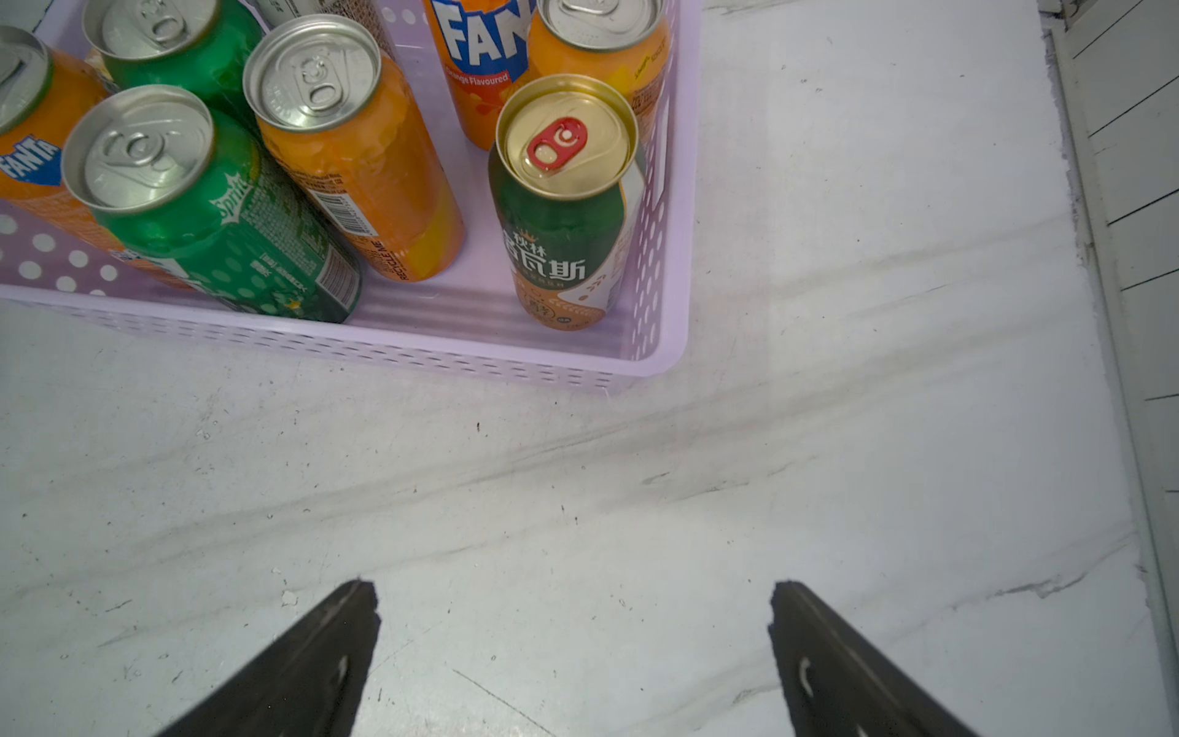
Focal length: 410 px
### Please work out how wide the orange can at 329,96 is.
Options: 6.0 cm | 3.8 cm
6.0 cm

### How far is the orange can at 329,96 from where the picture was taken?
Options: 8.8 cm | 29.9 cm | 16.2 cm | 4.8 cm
16.2 cm

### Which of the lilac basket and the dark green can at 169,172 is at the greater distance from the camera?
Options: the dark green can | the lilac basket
the lilac basket

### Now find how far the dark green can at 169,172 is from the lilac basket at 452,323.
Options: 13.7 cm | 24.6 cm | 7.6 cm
13.7 cm

